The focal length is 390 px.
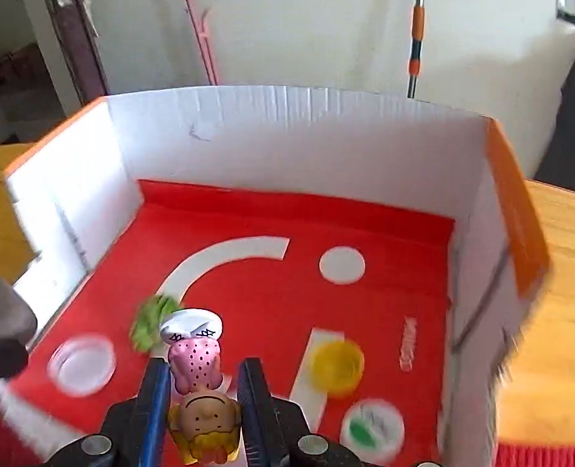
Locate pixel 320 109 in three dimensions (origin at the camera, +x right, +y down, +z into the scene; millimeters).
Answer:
(24, -80, 245)

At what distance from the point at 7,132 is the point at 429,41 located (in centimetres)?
261.4

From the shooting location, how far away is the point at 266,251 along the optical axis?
28.4cm

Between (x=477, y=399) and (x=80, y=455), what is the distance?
0.17 meters

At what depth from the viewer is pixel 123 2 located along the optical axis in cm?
118.7

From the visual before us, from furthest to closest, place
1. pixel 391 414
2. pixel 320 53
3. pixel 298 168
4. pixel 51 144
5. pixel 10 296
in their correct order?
pixel 320 53, pixel 298 168, pixel 51 144, pixel 391 414, pixel 10 296

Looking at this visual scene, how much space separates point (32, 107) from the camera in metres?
2.77

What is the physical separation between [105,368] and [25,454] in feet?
0.26

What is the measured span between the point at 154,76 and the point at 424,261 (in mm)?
1445

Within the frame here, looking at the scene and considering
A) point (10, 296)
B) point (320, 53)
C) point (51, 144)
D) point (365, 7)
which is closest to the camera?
point (10, 296)

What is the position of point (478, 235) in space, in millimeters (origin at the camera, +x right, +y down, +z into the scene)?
(119, -1, 220)

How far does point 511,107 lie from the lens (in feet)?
3.56

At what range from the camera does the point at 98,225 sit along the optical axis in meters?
0.28

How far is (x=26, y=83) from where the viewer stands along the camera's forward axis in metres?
3.40

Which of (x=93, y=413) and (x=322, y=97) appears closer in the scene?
(x=93, y=413)

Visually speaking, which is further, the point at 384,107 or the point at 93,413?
the point at 384,107

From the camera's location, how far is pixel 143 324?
215 millimetres

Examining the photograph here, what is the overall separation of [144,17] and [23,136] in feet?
5.92

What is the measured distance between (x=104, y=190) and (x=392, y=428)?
26.3 cm

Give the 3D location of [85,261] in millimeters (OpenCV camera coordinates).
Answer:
(-154, 20, 268)

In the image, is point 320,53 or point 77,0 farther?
point 320,53

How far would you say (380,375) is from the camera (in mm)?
205

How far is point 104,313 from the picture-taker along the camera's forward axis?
24.2 centimetres
